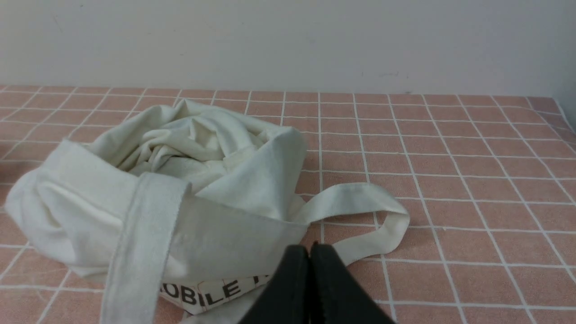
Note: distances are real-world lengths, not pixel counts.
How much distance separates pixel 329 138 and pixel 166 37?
24.1 centimetres

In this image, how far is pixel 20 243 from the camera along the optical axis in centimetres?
32.2

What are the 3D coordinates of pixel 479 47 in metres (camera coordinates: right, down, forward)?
(0.241, -0.149, 0.515)

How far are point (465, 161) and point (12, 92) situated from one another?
561mm

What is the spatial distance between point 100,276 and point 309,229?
16.5cm

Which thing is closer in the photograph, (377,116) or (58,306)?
(58,306)

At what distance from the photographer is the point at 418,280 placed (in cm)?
30.7

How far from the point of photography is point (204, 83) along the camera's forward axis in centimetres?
55.4

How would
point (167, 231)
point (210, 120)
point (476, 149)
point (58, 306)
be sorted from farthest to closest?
1. point (476, 149)
2. point (210, 120)
3. point (58, 306)
4. point (167, 231)

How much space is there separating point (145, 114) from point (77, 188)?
12.7cm

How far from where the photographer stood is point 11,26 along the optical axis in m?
0.502

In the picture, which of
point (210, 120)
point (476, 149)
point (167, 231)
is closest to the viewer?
point (167, 231)

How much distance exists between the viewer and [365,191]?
326 mm

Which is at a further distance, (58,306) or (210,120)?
(210,120)

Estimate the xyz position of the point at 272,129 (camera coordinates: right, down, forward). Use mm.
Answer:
(-14, -33, 363)

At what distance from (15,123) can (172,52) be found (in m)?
0.197

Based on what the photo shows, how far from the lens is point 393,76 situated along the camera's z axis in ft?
1.785

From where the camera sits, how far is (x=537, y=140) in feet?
1.563

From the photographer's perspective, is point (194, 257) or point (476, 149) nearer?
point (194, 257)

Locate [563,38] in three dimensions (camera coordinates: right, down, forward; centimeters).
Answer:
(34.2, -15.9, 50.5)

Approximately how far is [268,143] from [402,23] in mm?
295

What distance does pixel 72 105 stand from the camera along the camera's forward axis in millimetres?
501

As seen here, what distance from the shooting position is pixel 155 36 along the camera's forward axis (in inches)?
20.07
